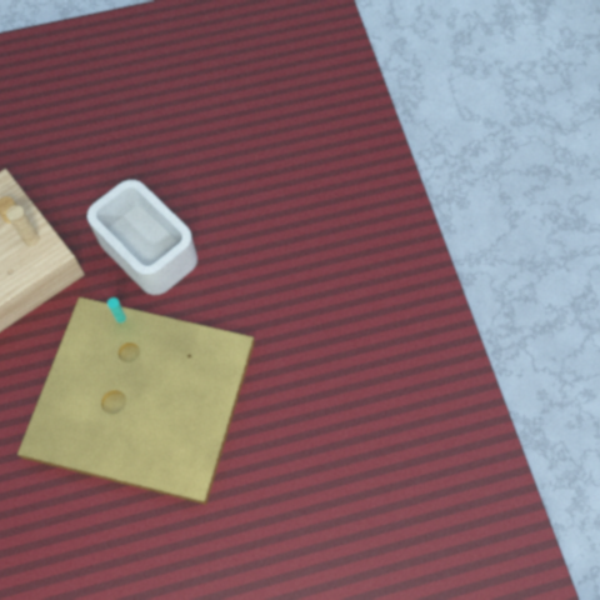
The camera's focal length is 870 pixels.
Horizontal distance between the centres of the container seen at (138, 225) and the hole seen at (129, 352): 5.0 inches
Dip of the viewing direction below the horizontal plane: 66°
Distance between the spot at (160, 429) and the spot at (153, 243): 8.3 inches
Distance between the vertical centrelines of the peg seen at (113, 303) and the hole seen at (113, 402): 3.6 inches
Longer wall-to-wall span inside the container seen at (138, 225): 3.5 inches
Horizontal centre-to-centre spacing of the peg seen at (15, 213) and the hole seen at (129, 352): 6.2 inches
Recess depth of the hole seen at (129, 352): 0.4 inches
